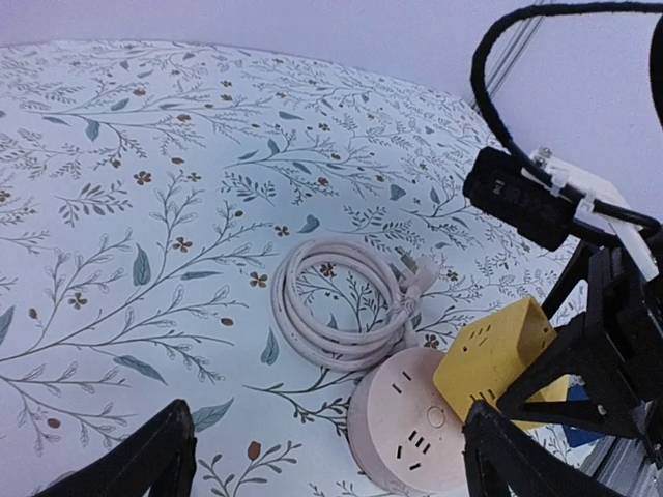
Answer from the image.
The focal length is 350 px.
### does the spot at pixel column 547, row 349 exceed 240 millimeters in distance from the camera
No

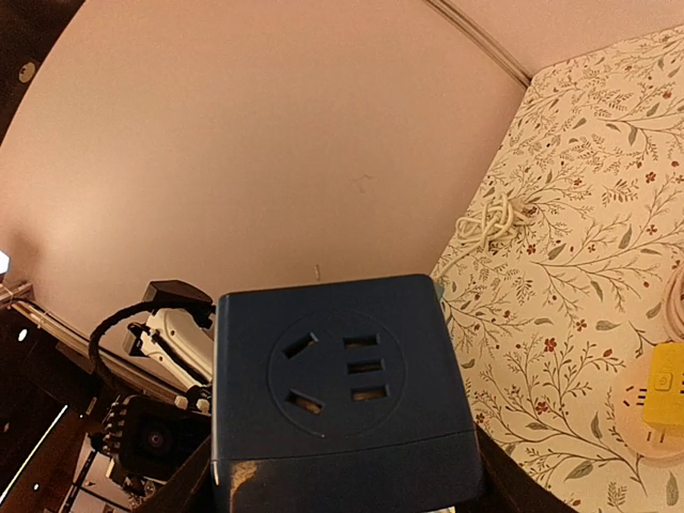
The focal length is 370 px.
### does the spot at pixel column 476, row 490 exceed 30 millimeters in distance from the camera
Yes

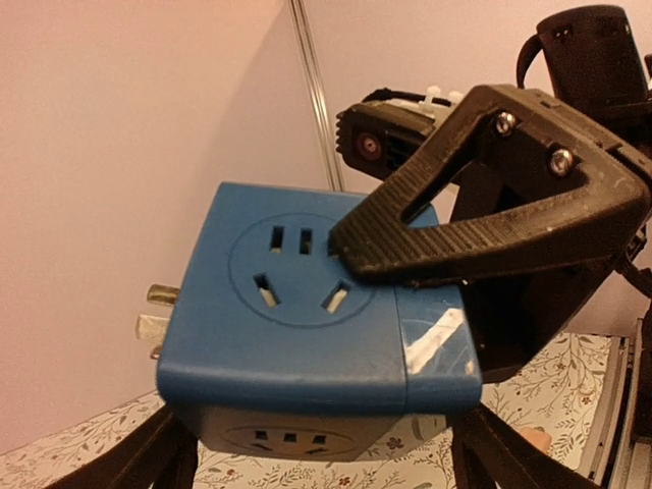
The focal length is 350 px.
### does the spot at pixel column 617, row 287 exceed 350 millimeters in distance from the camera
Yes

